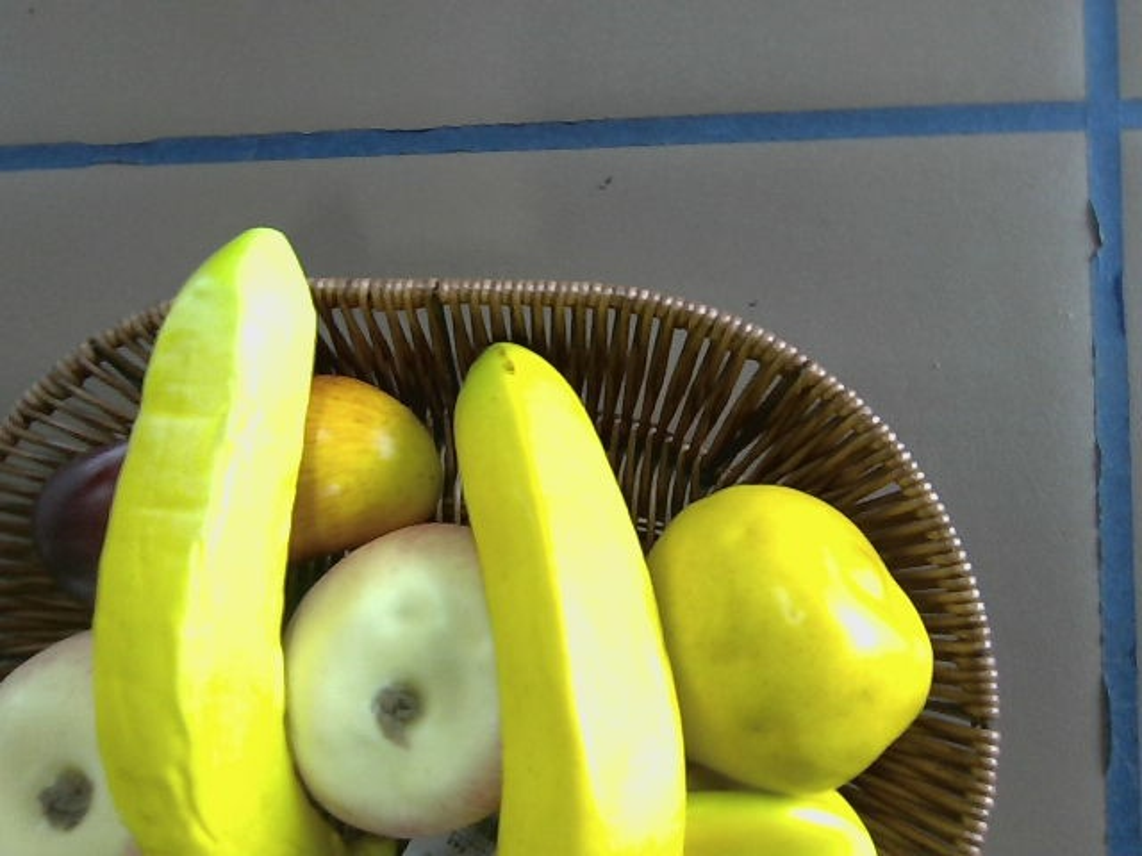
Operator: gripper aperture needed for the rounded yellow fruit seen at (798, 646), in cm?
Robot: 6.3 centimetres
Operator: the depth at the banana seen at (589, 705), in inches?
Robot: 6.7 inches
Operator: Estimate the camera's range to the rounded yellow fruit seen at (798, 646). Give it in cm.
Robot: 18.6 centimetres
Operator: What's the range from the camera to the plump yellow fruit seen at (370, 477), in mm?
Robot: 229 millimetres
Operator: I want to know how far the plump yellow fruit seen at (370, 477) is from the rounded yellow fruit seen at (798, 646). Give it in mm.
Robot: 121 millimetres
